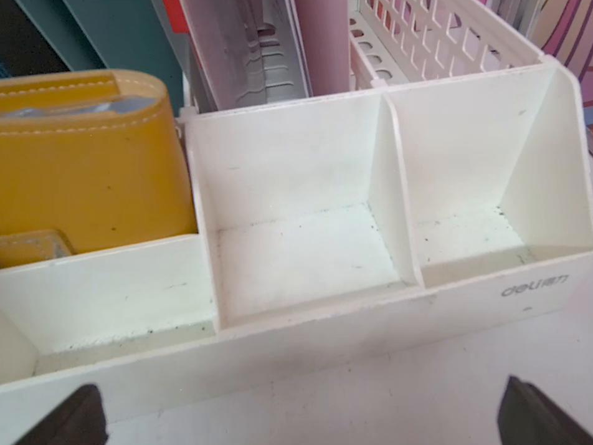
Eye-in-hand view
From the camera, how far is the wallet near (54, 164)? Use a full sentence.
The distance between the lens and the wallet near (54, 164) is 136 mm.
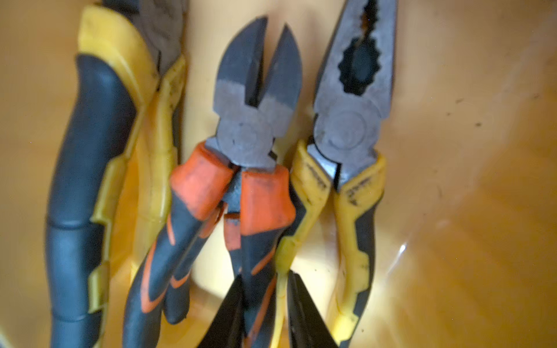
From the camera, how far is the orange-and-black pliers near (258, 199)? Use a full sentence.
The distance between the lens and the orange-and-black pliers near (258, 199) is 68 mm.
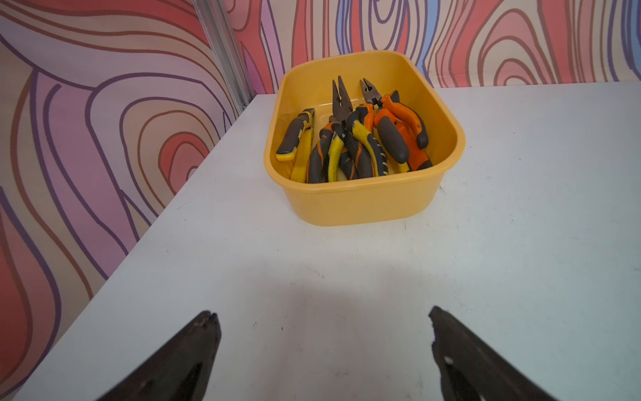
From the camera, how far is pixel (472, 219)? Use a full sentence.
The distance between the lens and pixel (472, 219) is 200 mm.
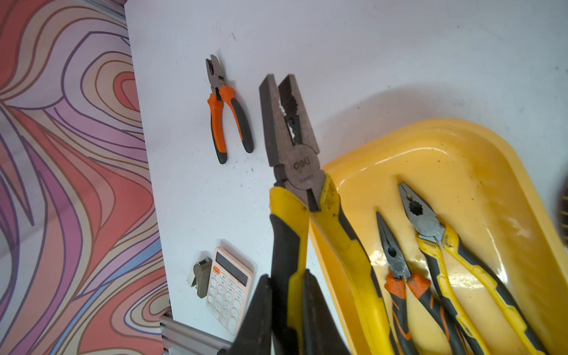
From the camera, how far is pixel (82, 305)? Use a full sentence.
The distance between the lens and pixel (82, 305) is 393 mm.
